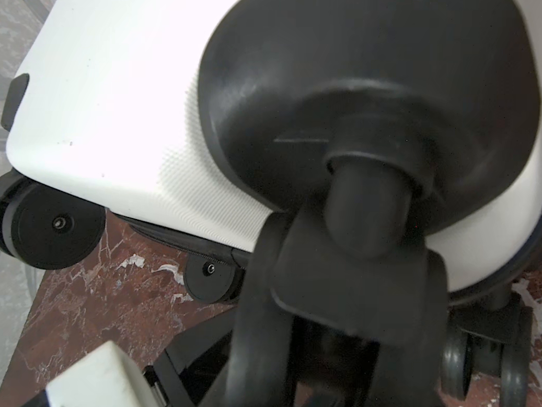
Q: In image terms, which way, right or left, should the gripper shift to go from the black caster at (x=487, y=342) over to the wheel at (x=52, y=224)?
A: Left.
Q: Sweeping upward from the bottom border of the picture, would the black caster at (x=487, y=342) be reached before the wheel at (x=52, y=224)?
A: Yes.
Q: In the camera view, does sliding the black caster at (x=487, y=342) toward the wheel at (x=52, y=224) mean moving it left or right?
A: Left.
